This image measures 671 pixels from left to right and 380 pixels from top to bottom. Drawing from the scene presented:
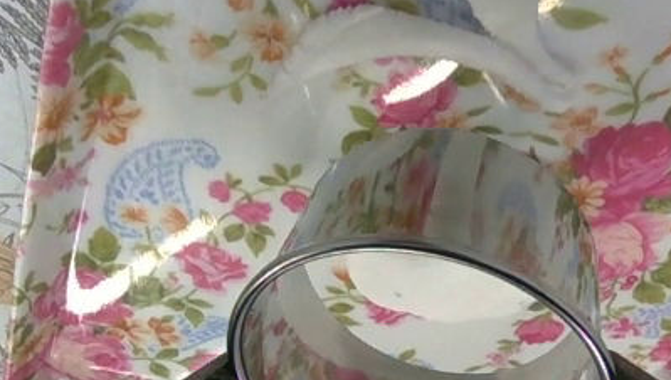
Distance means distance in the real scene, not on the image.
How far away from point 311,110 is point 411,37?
2.8 centimetres

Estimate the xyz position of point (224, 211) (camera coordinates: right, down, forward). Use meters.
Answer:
(-0.027, 0.006, 0.189)

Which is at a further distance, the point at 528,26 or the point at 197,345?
the point at 197,345

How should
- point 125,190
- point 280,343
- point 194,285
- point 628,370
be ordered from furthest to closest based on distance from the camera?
point 194,285, point 125,190, point 280,343, point 628,370

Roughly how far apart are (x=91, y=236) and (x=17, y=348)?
0.042m

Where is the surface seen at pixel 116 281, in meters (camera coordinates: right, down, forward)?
(-0.060, 0.026, 0.209)

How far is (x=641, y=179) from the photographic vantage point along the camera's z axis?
17.9 centimetres

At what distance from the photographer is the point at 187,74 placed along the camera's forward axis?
163 millimetres

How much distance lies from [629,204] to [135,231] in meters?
0.129

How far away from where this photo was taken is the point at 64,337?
0.740 ft

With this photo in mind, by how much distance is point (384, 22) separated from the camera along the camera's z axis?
0.496 ft

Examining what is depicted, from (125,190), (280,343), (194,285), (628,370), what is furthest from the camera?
(194,285)

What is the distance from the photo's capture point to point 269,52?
15.8cm

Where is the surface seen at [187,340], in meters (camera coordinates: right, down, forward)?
(-0.045, 0.046, 0.226)

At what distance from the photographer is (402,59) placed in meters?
0.156

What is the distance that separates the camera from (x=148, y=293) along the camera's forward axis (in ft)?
0.693

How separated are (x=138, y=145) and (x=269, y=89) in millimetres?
35

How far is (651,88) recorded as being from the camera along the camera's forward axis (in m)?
0.161

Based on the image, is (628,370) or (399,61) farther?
(399,61)

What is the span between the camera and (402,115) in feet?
0.546

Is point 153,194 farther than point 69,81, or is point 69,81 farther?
point 153,194

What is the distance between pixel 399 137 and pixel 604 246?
0.090m

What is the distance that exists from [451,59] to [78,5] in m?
0.072
